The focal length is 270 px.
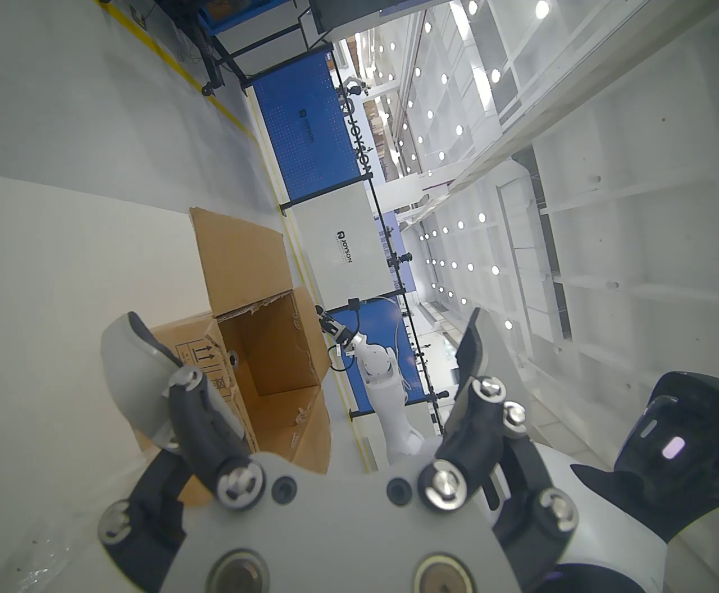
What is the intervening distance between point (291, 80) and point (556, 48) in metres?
3.65

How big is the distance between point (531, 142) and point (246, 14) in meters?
4.81

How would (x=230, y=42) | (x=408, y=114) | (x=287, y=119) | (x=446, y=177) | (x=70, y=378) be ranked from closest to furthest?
(x=70, y=378) → (x=230, y=42) → (x=287, y=119) → (x=446, y=177) → (x=408, y=114)

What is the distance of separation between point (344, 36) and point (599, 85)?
3662 mm

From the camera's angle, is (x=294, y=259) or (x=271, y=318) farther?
(x=294, y=259)

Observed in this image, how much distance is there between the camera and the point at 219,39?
2318 mm

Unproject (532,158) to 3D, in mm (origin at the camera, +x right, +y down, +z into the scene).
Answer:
(3402, -2576, 4667)

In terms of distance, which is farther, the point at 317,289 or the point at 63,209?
the point at 317,289

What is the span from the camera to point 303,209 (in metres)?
3.18

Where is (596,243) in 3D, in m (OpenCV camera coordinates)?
(3.946, -0.895, 3.981)

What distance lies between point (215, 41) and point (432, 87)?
5373 millimetres

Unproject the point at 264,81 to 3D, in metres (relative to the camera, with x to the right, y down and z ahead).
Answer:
(-0.909, -2.522, 2.964)

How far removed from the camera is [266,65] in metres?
2.85

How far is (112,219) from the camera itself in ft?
1.22

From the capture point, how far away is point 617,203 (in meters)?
3.56

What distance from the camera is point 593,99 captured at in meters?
3.50

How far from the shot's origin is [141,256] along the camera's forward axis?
40.8cm

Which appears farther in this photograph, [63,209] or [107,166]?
[107,166]

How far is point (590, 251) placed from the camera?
4089mm

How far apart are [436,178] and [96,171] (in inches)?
226.05

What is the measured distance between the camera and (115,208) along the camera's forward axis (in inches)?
14.98

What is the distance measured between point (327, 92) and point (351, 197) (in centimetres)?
117.4

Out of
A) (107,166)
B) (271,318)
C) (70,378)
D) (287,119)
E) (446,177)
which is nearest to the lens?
(70,378)
